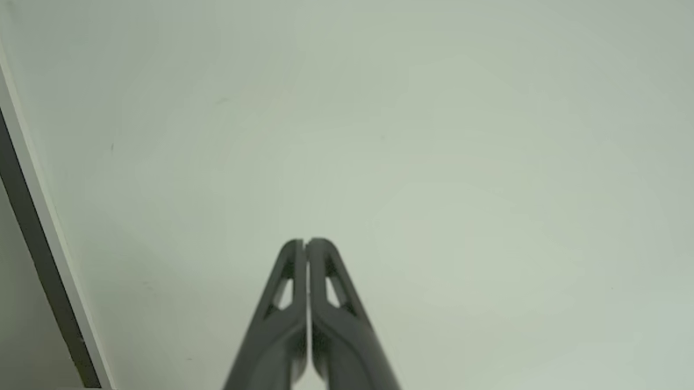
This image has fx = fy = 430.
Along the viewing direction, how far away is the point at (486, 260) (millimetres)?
Approx. 768mm.
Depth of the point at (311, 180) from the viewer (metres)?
Approx. 0.675m.
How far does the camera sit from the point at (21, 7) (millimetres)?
Approx. 522mm.
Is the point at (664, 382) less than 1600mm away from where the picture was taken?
Yes.
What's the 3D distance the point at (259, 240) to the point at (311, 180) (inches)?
Approx. 5.7in.
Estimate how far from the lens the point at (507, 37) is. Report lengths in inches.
Approx. 23.6in.
